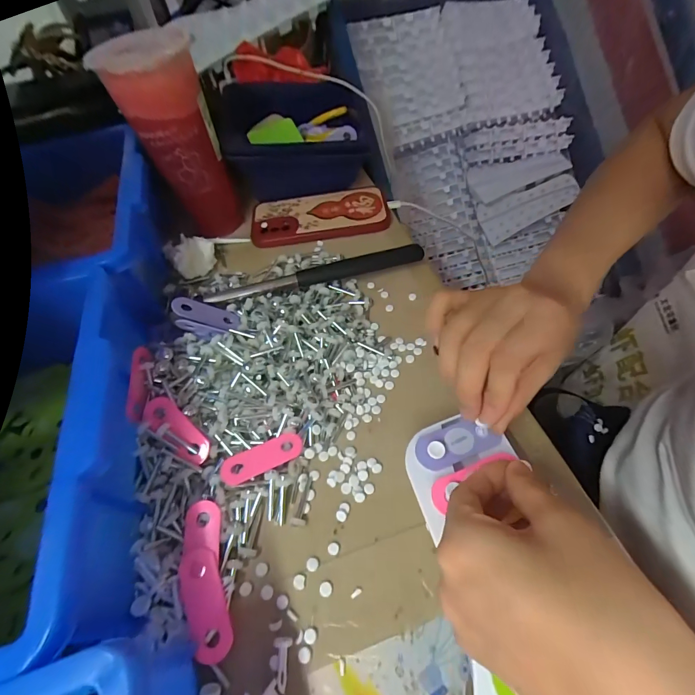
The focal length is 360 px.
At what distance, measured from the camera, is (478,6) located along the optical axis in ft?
2.887

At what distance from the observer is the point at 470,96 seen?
86.8 cm

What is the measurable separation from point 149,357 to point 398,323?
216 mm

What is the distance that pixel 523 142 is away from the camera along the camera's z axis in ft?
2.834

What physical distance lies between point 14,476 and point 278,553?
0.214m

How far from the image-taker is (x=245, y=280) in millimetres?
384

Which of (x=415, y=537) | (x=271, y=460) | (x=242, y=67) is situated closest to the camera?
(x=415, y=537)

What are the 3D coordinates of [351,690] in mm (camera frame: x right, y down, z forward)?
(2, 190, 198)

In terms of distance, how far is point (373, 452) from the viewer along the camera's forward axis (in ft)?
0.881

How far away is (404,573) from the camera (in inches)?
8.86

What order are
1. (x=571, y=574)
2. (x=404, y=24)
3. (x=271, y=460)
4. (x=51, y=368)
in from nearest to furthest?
1. (x=571, y=574)
2. (x=271, y=460)
3. (x=51, y=368)
4. (x=404, y=24)

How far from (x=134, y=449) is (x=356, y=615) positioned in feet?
0.605

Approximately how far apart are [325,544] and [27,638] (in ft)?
0.489

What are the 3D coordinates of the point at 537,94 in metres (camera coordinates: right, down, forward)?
(0.469, -0.626, 0.886)

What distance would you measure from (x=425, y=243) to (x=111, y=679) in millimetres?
919

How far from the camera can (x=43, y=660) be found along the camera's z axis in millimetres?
143

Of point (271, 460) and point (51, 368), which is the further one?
point (51, 368)

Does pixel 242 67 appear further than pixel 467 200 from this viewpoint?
No

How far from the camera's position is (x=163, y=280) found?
14.79 inches

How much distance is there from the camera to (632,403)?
465 millimetres

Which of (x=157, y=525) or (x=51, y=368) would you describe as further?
(x=51, y=368)

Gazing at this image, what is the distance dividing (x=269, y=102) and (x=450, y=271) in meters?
0.593

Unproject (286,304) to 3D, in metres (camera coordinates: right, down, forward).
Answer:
(-0.057, -0.040, 0.333)
